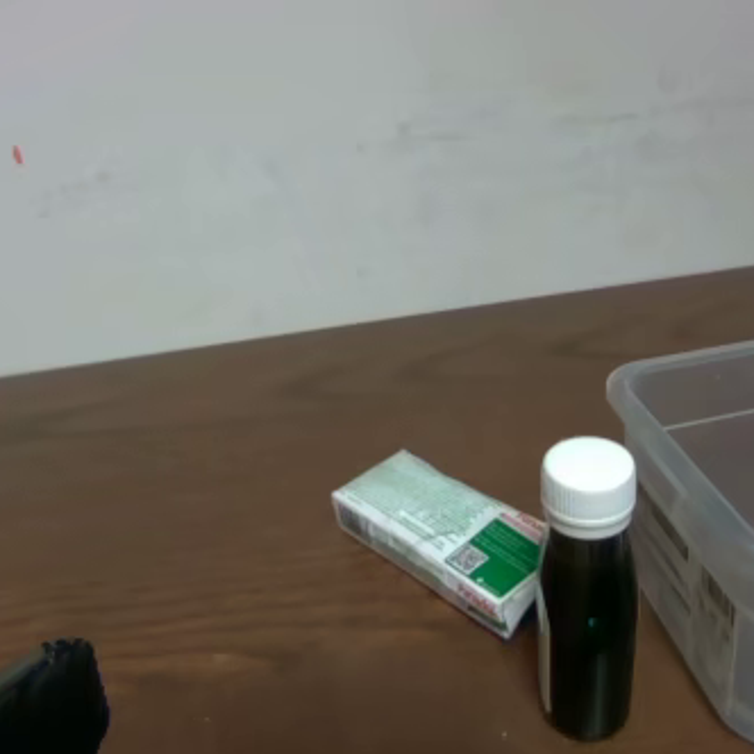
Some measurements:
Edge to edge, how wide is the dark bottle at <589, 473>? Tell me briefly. 32mm wide.
